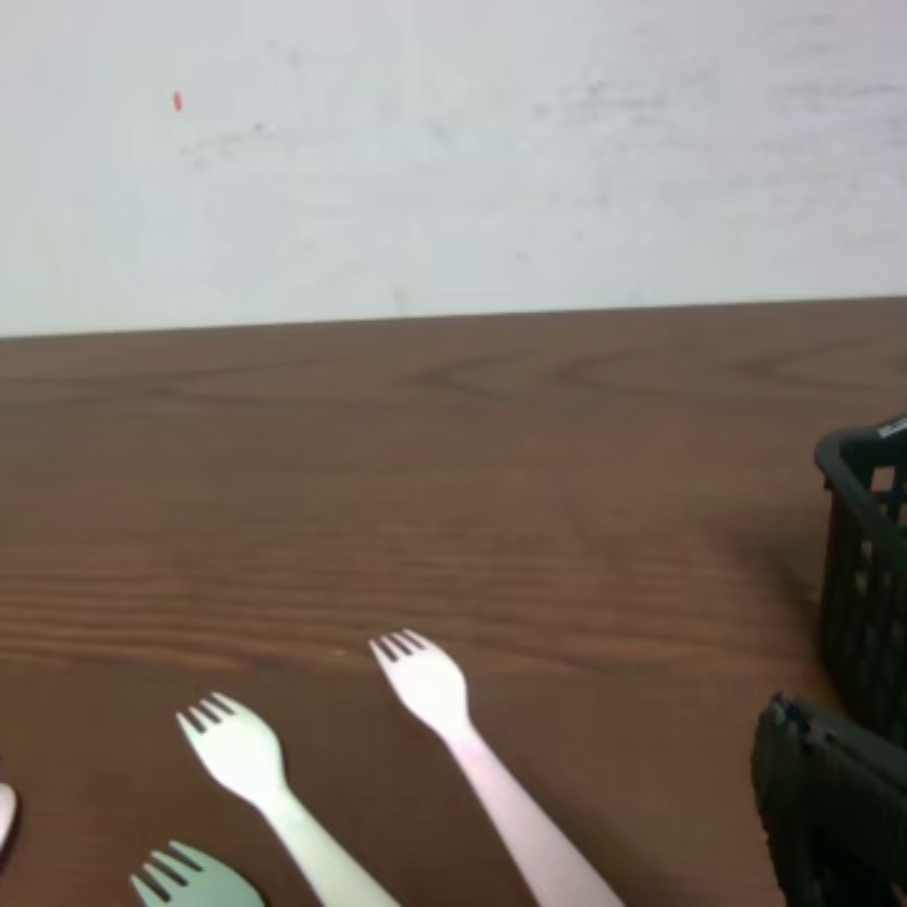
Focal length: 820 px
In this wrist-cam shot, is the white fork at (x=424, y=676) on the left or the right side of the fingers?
right
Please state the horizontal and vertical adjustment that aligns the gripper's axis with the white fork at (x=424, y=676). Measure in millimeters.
24 millimeters to the right, 142 millimeters down
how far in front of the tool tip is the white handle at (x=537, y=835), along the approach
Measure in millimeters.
108 millimeters
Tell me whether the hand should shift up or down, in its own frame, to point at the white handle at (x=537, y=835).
down
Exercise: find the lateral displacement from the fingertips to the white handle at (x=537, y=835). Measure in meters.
0.056 meters to the right
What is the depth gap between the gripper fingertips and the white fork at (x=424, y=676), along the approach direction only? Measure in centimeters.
17.4 centimeters
